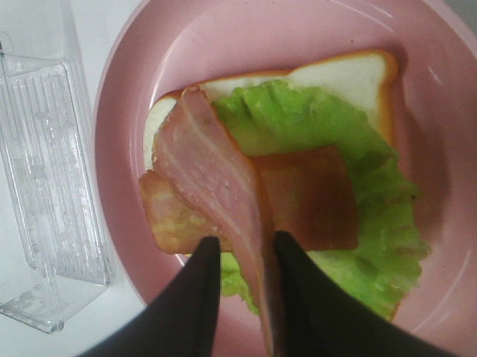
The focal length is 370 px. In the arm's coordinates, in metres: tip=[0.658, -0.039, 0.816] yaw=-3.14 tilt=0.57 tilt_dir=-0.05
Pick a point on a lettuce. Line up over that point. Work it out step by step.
Lettuce: pixel (313, 126)
Going straight down, the gripper lands at: (287, 216)
Error right in the picture: about 0.004 m
Error up in the picture: about 0.036 m
Picture right, in the arm's axes = (cos(yaw), sin(yaw)) = (cos(-3.14), sin(-3.14)) = (-1.000, -0.002)
Picture up, in the arm's axes = (-sin(yaw), cos(yaw)) = (0.002, -1.000)
Move = error right * picture right + error up * picture up = 0.004 * (-1.000, -0.002) + 0.036 * (0.002, -1.000) = (-0.004, -0.036) m
Goal = tip + move = (0.658, -0.039) + (-0.004, -0.036) = (0.654, -0.075) m
Distance to move = sqrt((-0.004)^2 + (-0.036)^2) = 0.036 m
Lined up to begin with (within 0.02 m)? 0.036 >= 0.02, so no
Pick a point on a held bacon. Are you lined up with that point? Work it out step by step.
Held bacon: pixel (217, 179)
Going straight down, the gripper lands at: (287, 216)
Error right in the picture: about -0.015 m
Error up in the picture: about 0.022 m
Picture right, in the arm's axes = (cos(yaw), sin(yaw)) = (cos(-3.14), sin(-3.14)) = (-1.000, -0.002)
Picture up, in the arm's axes = (-sin(yaw), cos(yaw)) = (0.002, -1.000)
Move = error right * picture right + error up * picture up = -0.015 * (-1.000, -0.002) + 0.022 * (0.002, -1.000) = (0.015, -0.022) m
Goal = tip + move = (0.658, -0.039) + (0.015, -0.022) = (0.673, -0.061) m
Distance to move = sqrt(0.015^2 + (-0.022)^2) = 0.027 m
Lined up (within 0.02 m)? 0.027 >= 0.02, so no
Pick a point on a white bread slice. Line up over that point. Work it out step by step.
White bread slice: pixel (339, 74)
Going straight down, the gripper lands at: (287, 216)
Error right in the picture: about 0.009 m
Error up in the picture: about 0.056 m
Picture right, in the arm's axes = (cos(yaw), sin(yaw)) = (cos(-3.14), sin(-3.14)) = (-1.000, -0.002)
Picture up, in the arm's axes = (-sin(yaw), cos(yaw)) = (0.002, -1.000)
Move = error right * picture right + error up * picture up = 0.009 * (-1.000, -0.002) + 0.056 * (0.002, -1.000) = (-0.009, -0.056) m
Goal = tip + move = (0.658, -0.039) + (-0.009, -0.056) = (0.649, -0.095) m
Distance to move = sqrt((-0.009)^2 + (-0.056)^2) = 0.057 m
Lined up to begin with (within 0.02 m)? 0.057 >= 0.02, so no
